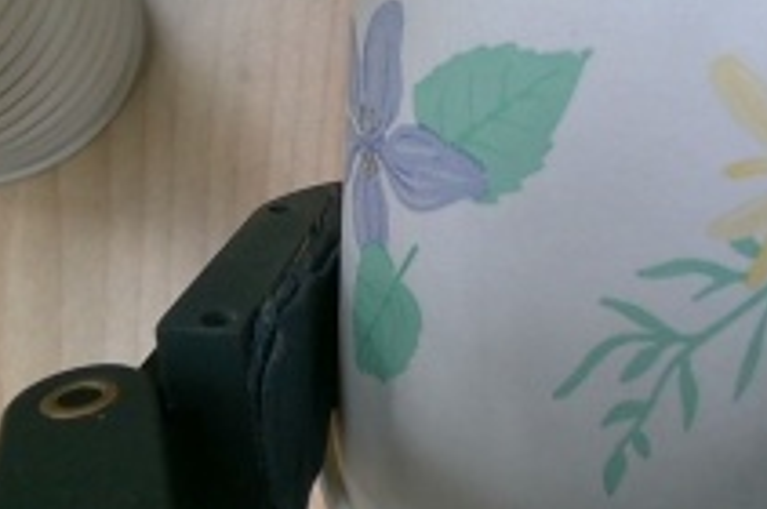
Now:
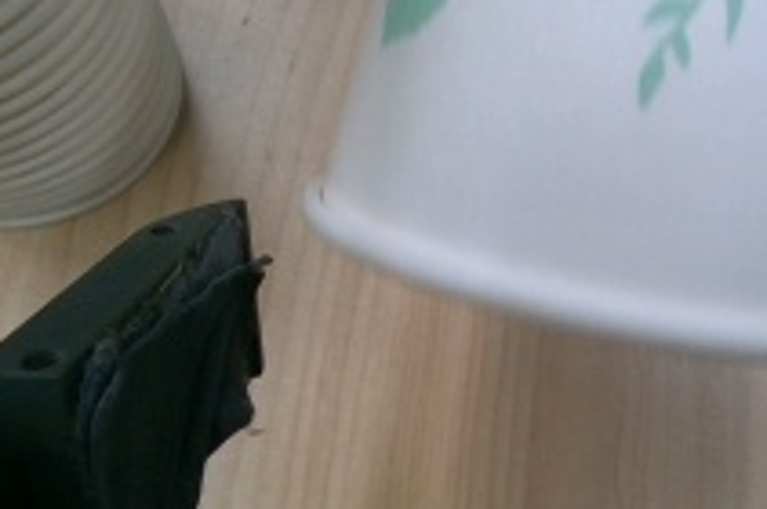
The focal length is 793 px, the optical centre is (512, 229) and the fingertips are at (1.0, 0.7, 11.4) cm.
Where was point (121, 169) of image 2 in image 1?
[94, 110]
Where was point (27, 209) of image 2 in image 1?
[8, 164]
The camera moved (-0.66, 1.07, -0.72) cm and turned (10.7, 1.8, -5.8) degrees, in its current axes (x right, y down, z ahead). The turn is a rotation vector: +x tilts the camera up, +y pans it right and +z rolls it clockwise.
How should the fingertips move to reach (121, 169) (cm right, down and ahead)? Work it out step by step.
Match in image 1: (94, 110)
Lens distortion: small
With the camera's turn undone = (94, 110) rotated by (-10.7, -1.8, 5.8) degrees = (75, 215)
Parallax in x = 75 − 121 = -46 px
Pixels from centre = 75 − 512 = -437 px
Depth = (focal length × move right − pixels from centre × move ahead) ÷ parallax = (793 × (-0.66) − (-437) × (-0.72)) ÷ (-46) = (-523.38 − 314.64) ÷ (-46) = -838.02 ÷ (-46) = 18.2 cm
Right of the camera = (x − centre x) × depth ÷ focal length = (121 − 512) × 18.2 ÷ 793 = -9.0 cm
Down from the camera = (y − centre y) × depth ÷ focal length = (169 − 229) × 18.2 ÷ 793 = -1.4 cm
Offset = (right, down, depth) − fingertips = (-9.0, -1.4, 18.2) − (1.0, 0.7, 11.4) = (-10.0, -2.1, 6.8) cm
Is that point where the fingertips would close? no
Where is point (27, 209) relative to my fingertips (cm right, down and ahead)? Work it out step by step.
Match in image 1: (8, 164)
Lens distortion: small
With the camera's turn undone = (8, 164) rotated by (-10.7, -1.8, 5.8) degrees = (-24, 260)
Parallax in x = -24 − 27 = -51 px
Pixels from centre = -24 − 512 = -536 px
Depth = (focal length × move right − pixels from centre × move ahead) ÷ parallax = (793 × (-0.66) − (-536) × (-0.72)) ÷ (-51) = (-523.38 − 385.92) ÷ (-51) = -909.3 ÷ (-51) = 17.8 cm
Right of the camera = (x − centre x) × depth ÷ focal length = (27 − 512) × 17.8 ÷ 793 = -10.9 cm
Down from the camera = (y − centre y) × depth ÷ focal length = (209 − 229) × 17.8 ÷ 793 = -0.4 cm
Offset = (right, down, depth) − fingertips = (-10.9, -0.4, 17.8) − (1.0, 0.7, 11.4) = (-11.9, -1.1, 6.4) cm
Is that point where the fingertips would close? no
